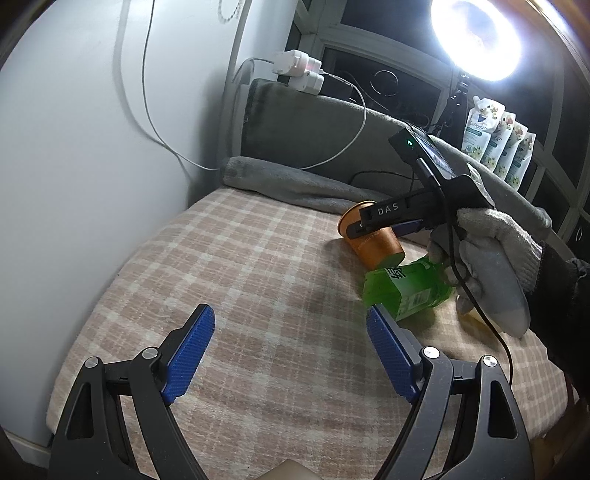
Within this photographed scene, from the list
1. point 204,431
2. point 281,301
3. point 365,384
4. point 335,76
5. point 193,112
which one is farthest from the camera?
point 335,76

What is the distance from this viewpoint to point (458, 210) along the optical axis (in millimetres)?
156

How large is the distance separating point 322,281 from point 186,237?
0.176m

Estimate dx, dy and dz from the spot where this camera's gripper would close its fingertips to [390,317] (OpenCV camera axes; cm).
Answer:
(4.7, -0.1, -3.4)

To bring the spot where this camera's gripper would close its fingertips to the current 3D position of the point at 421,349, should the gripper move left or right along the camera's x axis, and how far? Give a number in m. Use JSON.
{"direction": "right", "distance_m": 0.051}

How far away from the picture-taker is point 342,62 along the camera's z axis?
2.726 ft

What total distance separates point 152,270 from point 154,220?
0.423ft

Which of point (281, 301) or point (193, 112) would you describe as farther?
point (193, 112)

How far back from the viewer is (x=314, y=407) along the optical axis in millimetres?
141

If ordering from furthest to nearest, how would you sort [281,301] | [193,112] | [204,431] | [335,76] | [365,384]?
[335,76], [193,112], [281,301], [365,384], [204,431]

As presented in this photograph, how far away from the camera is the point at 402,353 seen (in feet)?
0.235

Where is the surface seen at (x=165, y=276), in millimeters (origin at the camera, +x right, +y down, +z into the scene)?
(-132, 32, 211)

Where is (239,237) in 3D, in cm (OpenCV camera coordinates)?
(-6.6, -1.0, 29.0)

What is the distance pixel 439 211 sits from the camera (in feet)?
0.566

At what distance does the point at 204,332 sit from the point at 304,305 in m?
0.137

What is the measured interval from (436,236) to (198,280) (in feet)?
0.818

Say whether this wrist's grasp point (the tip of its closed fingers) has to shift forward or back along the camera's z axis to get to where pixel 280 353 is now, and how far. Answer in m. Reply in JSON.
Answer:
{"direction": "forward", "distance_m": 0.045}

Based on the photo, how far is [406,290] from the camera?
19.5 cm

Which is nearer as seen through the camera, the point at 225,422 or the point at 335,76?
the point at 225,422

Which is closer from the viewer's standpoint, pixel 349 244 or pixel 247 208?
pixel 349 244

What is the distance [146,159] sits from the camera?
0.802 ft

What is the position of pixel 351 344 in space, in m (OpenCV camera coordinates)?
(0.057, 0.093, 0.196)

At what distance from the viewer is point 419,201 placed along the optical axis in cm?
18.1

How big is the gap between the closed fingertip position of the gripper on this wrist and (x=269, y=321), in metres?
0.081

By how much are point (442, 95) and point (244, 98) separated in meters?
1.060

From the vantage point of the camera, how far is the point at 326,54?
2.688 feet

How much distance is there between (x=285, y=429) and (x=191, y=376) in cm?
9.7
